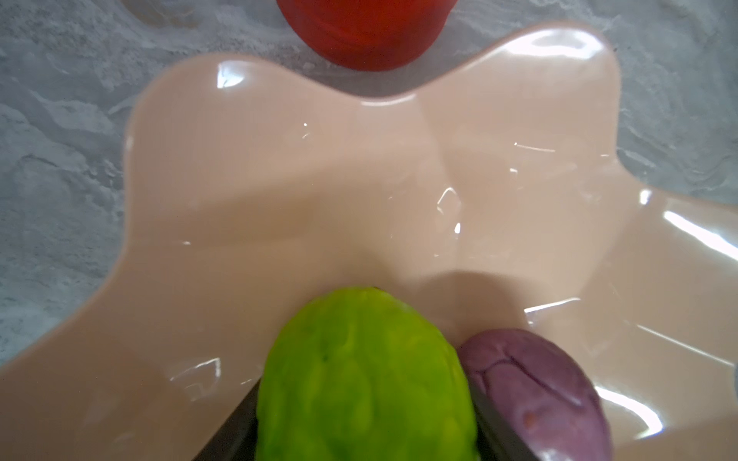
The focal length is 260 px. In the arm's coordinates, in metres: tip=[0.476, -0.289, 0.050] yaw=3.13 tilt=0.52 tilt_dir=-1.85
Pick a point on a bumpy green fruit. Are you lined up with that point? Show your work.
Bumpy green fruit: pixel (359, 379)
Going straight down, the gripper lands at: (348, 350)
Offset right in the image: about -0.004 m
Offset up in the image: about 0.017 m (measured parallel to the ground, though from here the point appears below the landing spot)
Image right, in the arm's axes = (cos(yaw), sin(yaw)) = (cos(3.13), sin(3.13)) = (-1.000, 0.012)
Image up, in the arm's axes = (-sin(yaw), cos(yaw)) = (-0.012, -1.000)
Move = offset right * image right + offset up * image up = -0.004 * (-1.000, 0.012) + 0.017 * (-0.012, -1.000) = (0.004, -0.017) m
Goal = tip + move = (0.476, -0.289) + (0.004, -0.017) = (0.480, -0.306) m
Length of the move = sqrt(0.004^2 + (-0.017)^2) = 0.017 m
Lined up (within 0.02 m)? 0.017 < 0.02, so yes
